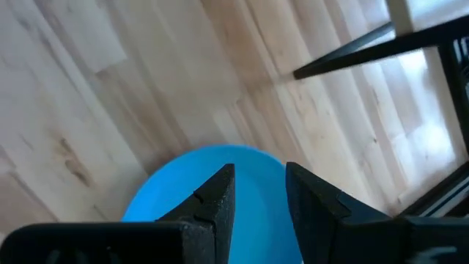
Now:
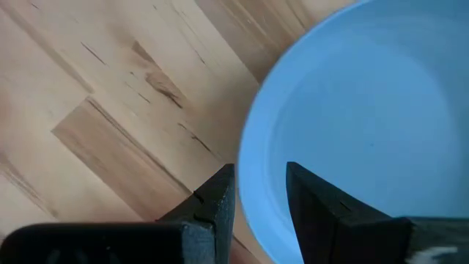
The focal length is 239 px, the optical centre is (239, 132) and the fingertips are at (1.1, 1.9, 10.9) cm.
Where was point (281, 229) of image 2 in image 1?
out of view
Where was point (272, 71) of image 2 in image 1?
[160, 169]
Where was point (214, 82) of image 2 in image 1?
[117, 172]
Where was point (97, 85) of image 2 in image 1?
[21, 162]
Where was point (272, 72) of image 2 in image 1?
[160, 170]
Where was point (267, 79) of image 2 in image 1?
[154, 174]
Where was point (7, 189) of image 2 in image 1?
out of view
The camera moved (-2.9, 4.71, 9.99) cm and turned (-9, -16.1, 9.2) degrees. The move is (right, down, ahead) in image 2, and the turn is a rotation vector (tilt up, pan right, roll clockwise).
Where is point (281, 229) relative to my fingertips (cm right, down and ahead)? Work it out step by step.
Match in image 1: out of view, so can't triangulate
Depth ≈ 17.4 cm
Right of the camera = (x - centre x) · depth / focal length = (281 - 239) · 17.4 / 239 = 3.1 cm
Down from the camera = (y - centre y) · depth / focal length = (229 - 132) · 17.4 / 239 = 7.1 cm
From the fingertips = (right, down, depth) - fingertips = (3.1, 7.1, 17.4) - (1.1, 1.9, 10.9) = (2.0, 5.2, 6.5) cm
If I closed now, would that point be between the fingertips? no
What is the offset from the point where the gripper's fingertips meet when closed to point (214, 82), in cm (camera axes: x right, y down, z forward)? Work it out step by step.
Match in image 1: (117, 172)
Lens distortion: small
Without the rotation = (117, 172) rotated by (9, 16.1, -9.2) degrees = (198, 144)
Disparity in y = 144 - 82 = 62 px
Pixels from centre = 144 - 132 = 12 px
Depth = (focal length · move down - pixels from centre · move ahead) / disparity = (239 · 4.71 - 12 · 9.99) / 62 = (1125.69 - 119.88) / 62 = 1005.81 / 62 = 16.2 cm
Right of the camera = (x - centre x) · depth / focal length = (214 - 239) · 16.2 / 239 = -1.7 cm
Down from the camera = (y - centre y) · depth / focal length = (82 - 132) · 16.2 / 239 = -3.4 cm
From the fingertips = (right, down, depth) - fingertips = (-1.7, -3.4, 16.2) - (1.1, 1.9, 10.9) = (-2.8, -5.3, 5.3) cm
If I closed now, would that point be between the fingertips? no
